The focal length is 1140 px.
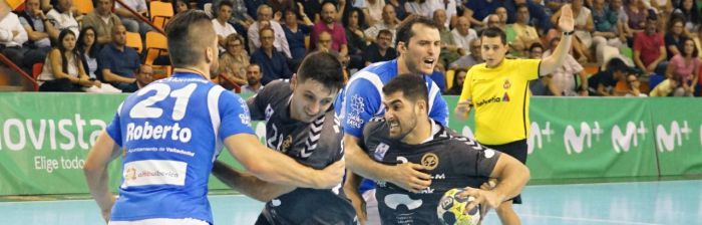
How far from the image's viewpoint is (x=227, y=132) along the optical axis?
4.48 metres

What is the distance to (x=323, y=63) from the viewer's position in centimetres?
543

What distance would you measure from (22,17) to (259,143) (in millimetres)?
12173

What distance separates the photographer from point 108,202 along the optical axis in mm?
5055

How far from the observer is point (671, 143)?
1917 centimetres

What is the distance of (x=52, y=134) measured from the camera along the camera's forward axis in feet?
45.6

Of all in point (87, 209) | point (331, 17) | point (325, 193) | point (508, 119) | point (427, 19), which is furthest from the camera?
point (331, 17)

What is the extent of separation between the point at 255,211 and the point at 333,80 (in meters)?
7.51

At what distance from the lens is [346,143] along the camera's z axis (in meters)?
6.69

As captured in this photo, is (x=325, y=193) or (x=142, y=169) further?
(x=325, y=193)

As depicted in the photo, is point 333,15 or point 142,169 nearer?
point 142,169

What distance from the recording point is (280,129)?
227 inches

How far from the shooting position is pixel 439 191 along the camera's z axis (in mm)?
6129

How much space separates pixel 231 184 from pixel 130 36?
41.2 feet

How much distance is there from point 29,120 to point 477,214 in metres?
9.35

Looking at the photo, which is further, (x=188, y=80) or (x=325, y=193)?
(x=325, y=193)

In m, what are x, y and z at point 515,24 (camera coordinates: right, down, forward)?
(3.10, -1.65, 21.53)

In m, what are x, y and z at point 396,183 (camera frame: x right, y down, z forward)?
(0.24, 0.38, 6.10)

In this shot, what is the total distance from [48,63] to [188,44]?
1114 cm

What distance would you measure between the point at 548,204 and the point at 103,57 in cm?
641

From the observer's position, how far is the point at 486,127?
10.2 metres

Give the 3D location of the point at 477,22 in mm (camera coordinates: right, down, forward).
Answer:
(2350, -1663, 21203)

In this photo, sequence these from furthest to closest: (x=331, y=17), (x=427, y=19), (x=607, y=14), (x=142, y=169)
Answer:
(x=607, y=14) > (x=331, y=17) > (x=427, y=19) > (x=142, y=169)
